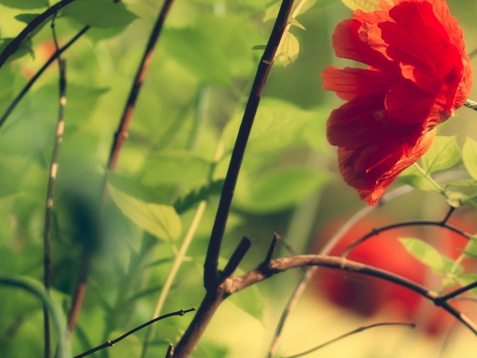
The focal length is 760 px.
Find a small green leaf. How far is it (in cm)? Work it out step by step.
Pixel: (99, 11)
Opposite edges: (63, 8), (135, 17)
Size in pixels = sqrt((135 - 63)^2 + (17 - 8)^2) = 73 px
Real size ≈ 3.6 cm
Distance = focal length * real size / size in pixels = 760 * 3.6 / 73 = 37.5 cm
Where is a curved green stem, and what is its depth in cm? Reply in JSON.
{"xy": [4, 282], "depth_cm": 29.6}
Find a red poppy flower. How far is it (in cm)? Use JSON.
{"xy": [393, 87], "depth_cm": 33.7}
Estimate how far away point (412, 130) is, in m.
0.339
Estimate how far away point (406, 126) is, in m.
0.340
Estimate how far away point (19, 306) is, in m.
0.520
